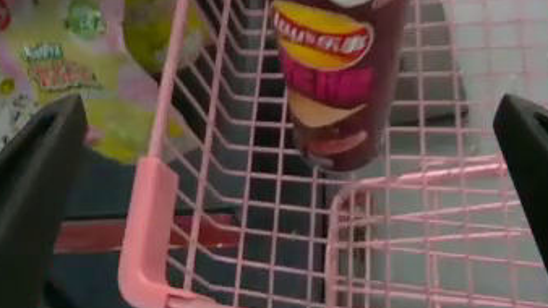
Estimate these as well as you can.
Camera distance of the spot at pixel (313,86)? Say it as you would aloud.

Eleven inches.

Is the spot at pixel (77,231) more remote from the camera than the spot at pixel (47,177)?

Yes.

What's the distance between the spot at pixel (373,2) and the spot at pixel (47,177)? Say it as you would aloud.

Six inches.

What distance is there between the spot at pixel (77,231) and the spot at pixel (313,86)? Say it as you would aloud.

Fifteen inches.

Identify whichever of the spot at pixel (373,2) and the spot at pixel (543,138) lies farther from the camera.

The spot at pixel (373,2).

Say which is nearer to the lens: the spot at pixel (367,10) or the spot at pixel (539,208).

The spot at pixel (539,208).

